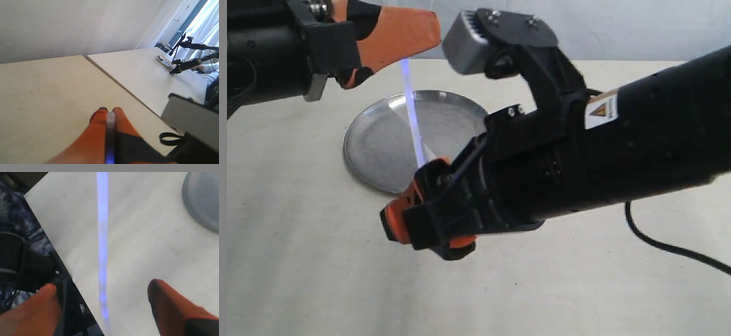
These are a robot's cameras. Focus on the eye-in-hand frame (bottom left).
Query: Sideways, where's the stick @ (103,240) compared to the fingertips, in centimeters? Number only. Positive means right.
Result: -1.2
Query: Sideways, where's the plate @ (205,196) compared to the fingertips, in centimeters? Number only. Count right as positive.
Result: +21.8
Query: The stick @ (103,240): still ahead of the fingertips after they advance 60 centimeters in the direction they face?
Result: No.
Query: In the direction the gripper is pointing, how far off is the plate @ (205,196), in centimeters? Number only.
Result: 29.1
